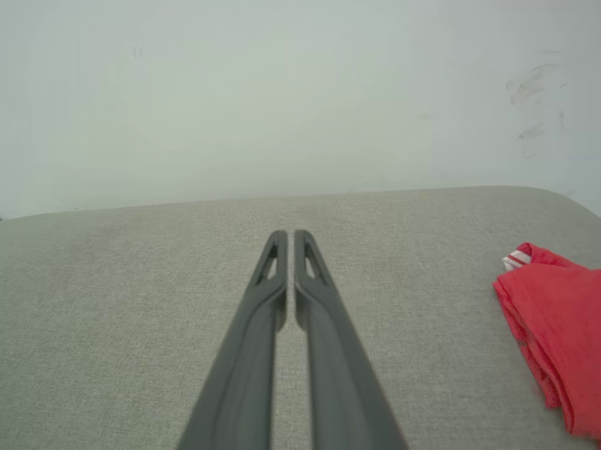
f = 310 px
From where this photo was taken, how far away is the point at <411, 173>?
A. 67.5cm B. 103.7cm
A
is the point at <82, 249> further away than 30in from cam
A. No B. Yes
A
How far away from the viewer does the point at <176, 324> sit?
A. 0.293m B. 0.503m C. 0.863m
A
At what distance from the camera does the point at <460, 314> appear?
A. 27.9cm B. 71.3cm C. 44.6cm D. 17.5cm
A
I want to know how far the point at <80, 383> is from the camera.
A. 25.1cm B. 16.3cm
A
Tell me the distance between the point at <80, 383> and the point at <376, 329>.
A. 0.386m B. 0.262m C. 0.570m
B
